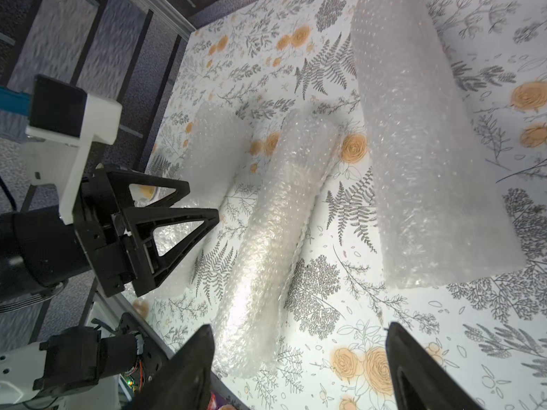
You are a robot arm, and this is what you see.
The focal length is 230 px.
> how much further forward from the jaw tips to the thicker roll
No need to be exact.
113 mm
> Which way is the thicker roll from the gripper, left or right?
Right
> How much lateral travel brings the tool tip in line with the narrow tube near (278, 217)? No need to be exact.
25 mm to the left
> 400 mm forward along the gripper axis — would that still leave it short of the narrow tube? (Y/N)
N
